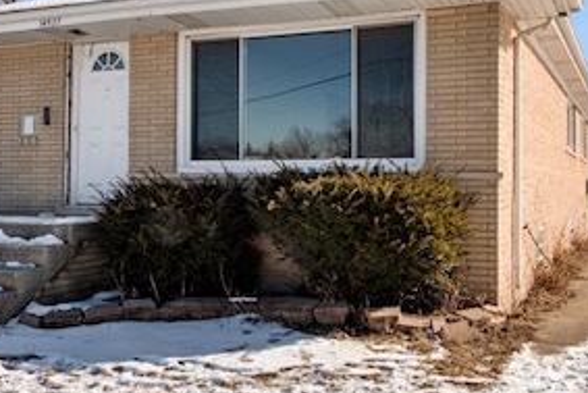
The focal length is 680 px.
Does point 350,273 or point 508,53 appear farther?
point 508,53

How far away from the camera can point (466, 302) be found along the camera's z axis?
636 centimetres

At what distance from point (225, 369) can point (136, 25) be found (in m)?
4.58

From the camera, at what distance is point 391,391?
4.33 m

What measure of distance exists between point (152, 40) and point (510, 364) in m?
5.53

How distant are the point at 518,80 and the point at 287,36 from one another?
257cm

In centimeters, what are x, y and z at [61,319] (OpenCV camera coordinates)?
(-205, 109, 641)

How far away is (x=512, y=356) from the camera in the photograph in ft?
17.3

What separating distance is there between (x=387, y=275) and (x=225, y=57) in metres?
3.47

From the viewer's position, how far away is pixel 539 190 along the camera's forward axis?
877 centimetres

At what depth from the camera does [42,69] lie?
9.00 m

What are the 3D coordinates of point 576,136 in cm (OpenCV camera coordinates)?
(647, -137, 1491)

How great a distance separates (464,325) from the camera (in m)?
5.78

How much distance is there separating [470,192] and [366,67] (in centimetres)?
173

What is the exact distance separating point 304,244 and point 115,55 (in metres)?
4.16

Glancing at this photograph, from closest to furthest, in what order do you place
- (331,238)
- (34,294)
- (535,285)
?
(331,238) < (34,294) < (535,285)

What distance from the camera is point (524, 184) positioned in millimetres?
7604

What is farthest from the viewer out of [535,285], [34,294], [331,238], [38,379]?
[535,285]

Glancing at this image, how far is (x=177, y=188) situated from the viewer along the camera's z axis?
6.98 meters

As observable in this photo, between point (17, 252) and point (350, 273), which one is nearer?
point (350, 273)

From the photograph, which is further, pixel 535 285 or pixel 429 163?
pixel 535 285

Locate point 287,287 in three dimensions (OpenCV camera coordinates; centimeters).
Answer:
(-4, 94, 711)

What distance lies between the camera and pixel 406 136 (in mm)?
6887
